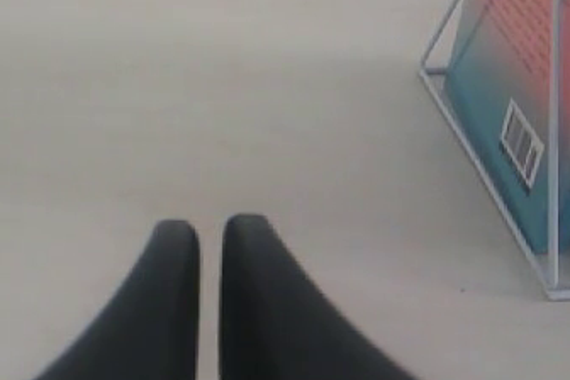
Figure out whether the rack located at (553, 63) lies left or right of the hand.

For the rack located at (553, 63), it's right.

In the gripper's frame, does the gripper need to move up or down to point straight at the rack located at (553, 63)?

It's down.

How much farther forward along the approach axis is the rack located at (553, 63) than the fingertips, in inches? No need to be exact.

10 in in the pointing direction.

